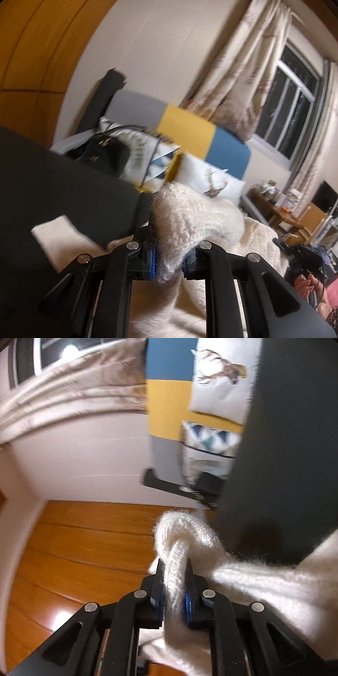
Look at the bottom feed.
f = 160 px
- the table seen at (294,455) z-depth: 5.8in
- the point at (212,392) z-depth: 21.5in
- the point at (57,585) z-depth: 44.9in
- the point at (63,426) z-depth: 41.8in
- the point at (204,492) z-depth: 33.3in
